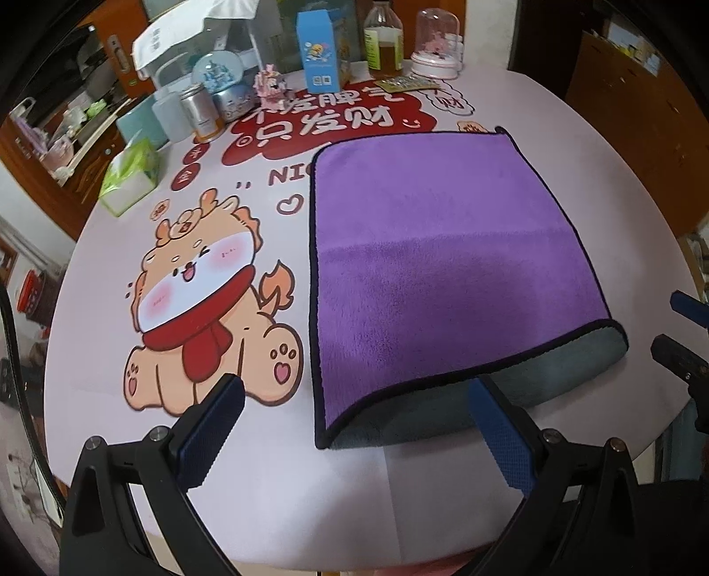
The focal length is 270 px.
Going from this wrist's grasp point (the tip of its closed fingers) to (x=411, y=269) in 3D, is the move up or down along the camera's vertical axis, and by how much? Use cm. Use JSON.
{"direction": "up", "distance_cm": 6.1}

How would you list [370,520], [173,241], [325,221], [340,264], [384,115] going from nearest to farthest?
[370,520]
[340,264]
[325,221]
[173,241]
[384,115]

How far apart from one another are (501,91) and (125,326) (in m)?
0.776

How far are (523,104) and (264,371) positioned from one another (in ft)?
2.109

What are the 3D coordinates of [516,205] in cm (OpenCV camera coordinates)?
(17.8, -10.3, 24.4)

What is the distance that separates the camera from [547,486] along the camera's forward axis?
0.141 feet

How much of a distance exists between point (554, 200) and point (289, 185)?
319 mm

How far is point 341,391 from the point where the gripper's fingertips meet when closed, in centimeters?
6.4

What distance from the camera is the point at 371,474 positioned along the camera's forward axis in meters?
0.163

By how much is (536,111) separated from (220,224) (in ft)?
1.996

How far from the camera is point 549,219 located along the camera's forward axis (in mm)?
235

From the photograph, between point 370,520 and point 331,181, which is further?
point 331,181

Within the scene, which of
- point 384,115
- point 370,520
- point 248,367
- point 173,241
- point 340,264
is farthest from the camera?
point 384,115

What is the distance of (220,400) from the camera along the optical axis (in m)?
0.088

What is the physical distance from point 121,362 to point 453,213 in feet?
1.268

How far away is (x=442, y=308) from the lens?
0.206 metres

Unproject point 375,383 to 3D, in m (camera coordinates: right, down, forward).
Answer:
(0.016, 0.059, 0.187)

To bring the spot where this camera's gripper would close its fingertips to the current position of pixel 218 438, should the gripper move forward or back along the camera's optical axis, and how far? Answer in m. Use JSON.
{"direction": "back", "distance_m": 0.048}

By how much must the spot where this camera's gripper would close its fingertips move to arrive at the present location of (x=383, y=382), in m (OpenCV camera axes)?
(0.022, 0.024, 0.056)

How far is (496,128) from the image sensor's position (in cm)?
31.8

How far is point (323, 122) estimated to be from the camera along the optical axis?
0.347 metres

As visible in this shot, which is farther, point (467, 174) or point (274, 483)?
point (467, 174)

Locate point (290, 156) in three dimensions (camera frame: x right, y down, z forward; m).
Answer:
(-0.081, -0.187, 0.313)

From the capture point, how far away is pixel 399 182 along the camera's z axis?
0.267 metres

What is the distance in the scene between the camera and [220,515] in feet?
0.495

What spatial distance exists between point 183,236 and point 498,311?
34.1 centimetres

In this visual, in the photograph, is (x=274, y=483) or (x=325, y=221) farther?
(x=325, y=221)
